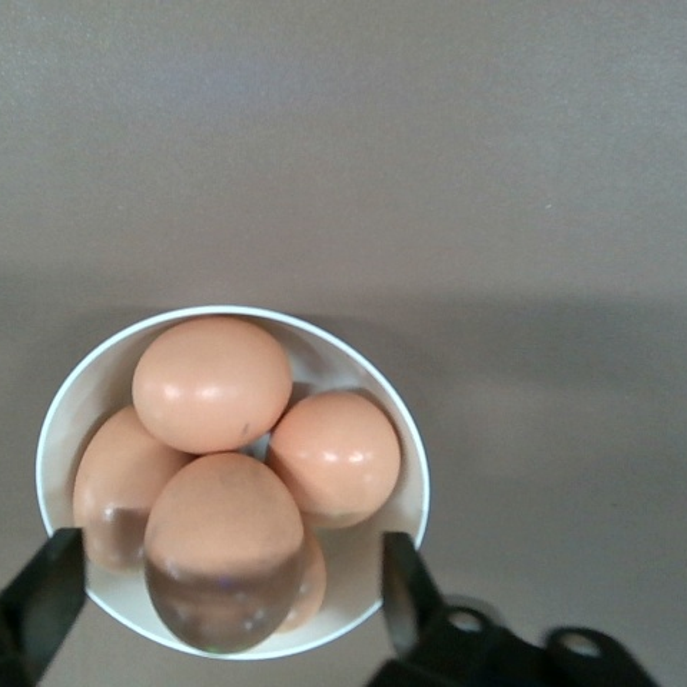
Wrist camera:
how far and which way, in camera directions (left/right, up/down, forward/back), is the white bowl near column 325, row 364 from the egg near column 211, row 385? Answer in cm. Right by 3.3 cm, up by 0.5 cm and forward by 2.4 cm
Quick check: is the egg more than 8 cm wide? Nope
